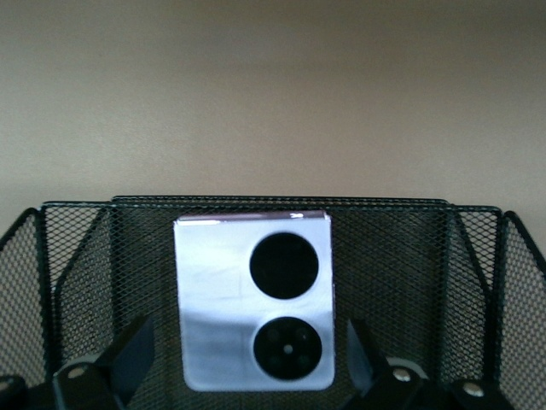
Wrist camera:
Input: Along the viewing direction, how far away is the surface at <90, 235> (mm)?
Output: Roughly 212 mm.
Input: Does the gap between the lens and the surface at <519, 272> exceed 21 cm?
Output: No
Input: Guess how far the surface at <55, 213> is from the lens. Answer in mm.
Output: The surface at <55, 213> sits about 177 mm away.
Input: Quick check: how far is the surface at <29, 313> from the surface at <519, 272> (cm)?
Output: That's roughly 24.6 cm.
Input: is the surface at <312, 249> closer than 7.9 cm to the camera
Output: No
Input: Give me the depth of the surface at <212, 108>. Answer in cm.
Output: Roughly 23.8 cm.
